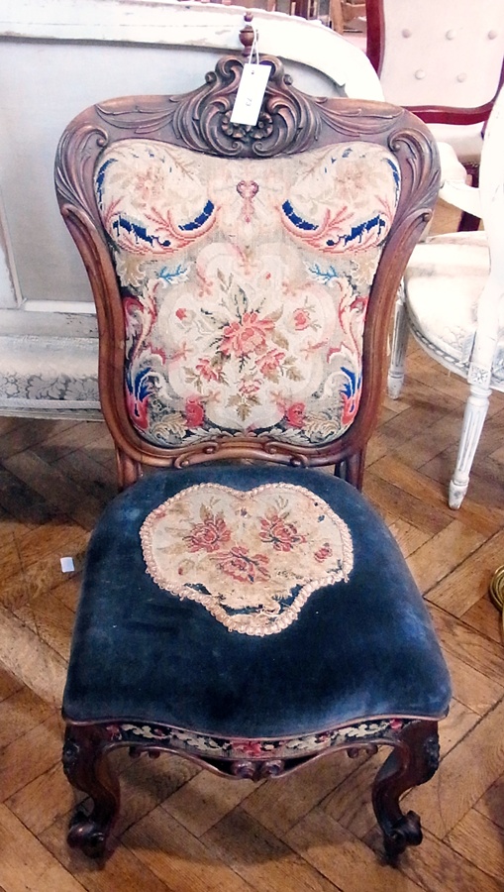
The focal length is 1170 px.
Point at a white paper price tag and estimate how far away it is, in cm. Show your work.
Position in the image: (251, 93)
Edge pixels: (241, 123), (258, 65)
Apparent span = sqrt((258 - 241)^2 + (123 - 65)^2) = 60 px
True span ≈ 8.5 cm
Distance from the camera = focal length * true span / apparent span = 1170 * 8.5 / 60 = 165.8 cm
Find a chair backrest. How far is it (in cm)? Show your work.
Position in the image: (244, 268)
Edge pixels: (232, 455), (267, 56)
Apparent span = sqrt((267 - 232)^2 + (455 - 56)^2) = 401 px
True span ≈ 59.1 cm
Distance from the camera = focal length * true span / apparent span = 1170 * 59.1 / 401 = 172.4 cm
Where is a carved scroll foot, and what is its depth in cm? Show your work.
Position in the image: (401, 780)
Edge pixels: (387, 859), (421, 721)
Apparent span = sqrt((421 - 387)^2 + (859 - 721)^2) = 142 px
True span ≈ 21.2 cm
Distance from the camera = focal length * true span / apparent span = 1170 * 21.2 / 142 = 174.7 cm
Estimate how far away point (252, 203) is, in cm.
170.8
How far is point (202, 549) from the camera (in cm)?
172.5
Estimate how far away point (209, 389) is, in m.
1.808
